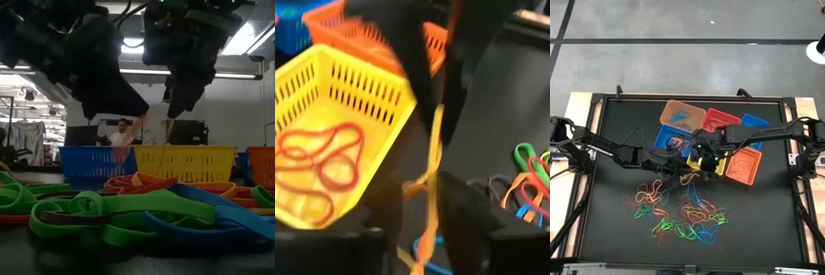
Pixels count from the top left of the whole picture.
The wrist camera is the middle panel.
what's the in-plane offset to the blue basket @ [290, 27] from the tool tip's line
Left 0.126 meters, up 0.079 meters
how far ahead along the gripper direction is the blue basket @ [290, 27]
Approximately 0.198 meters
